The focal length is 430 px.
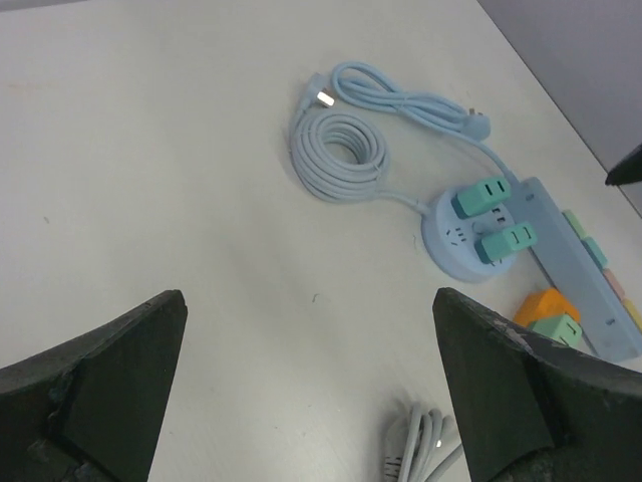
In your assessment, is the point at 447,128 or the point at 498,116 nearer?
the point at 447,128

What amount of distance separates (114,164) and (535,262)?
1.566 ft

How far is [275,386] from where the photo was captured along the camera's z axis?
1.226 feet

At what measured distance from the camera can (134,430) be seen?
0.106m

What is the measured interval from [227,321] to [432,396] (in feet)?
0.689

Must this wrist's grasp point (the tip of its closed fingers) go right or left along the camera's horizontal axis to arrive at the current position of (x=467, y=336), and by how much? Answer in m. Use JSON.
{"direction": "right", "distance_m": 0.044}

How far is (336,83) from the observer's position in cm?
50.0

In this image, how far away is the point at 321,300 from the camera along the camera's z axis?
0.416m

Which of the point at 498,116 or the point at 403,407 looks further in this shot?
the point at 498,116

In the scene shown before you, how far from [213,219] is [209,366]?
0.440 ft

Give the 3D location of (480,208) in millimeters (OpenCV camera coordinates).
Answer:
(163, -33, 443)

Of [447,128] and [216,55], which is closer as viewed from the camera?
[216,55]

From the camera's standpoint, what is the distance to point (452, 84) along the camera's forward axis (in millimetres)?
593

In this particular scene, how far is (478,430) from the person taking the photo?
0.359 feet

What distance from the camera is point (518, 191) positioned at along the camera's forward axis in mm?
515

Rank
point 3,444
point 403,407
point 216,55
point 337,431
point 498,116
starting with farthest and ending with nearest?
point 498,116 → point 216,55 → point 403,407 → point 337,431 → point 3,444

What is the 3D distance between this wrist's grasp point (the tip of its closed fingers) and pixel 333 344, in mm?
267

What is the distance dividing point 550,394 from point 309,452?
12.89 inches

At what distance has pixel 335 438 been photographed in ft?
1.229

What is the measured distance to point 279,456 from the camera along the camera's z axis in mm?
354

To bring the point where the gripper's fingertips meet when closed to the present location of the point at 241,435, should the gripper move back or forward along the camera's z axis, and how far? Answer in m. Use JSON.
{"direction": "forward", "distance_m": 0.202}

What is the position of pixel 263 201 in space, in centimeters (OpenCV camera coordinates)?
(-5.8, -4.0, 43.3)

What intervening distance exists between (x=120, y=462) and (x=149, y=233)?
0.310 metres

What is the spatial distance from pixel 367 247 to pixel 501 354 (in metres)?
0.359

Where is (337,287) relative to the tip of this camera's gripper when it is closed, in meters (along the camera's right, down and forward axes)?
(0.020, 0.027, 0.278)

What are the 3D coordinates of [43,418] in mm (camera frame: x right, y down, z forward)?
(-46, 29, 70)

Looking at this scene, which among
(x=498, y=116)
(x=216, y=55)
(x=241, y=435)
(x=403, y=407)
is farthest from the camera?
(x=498, y=116)
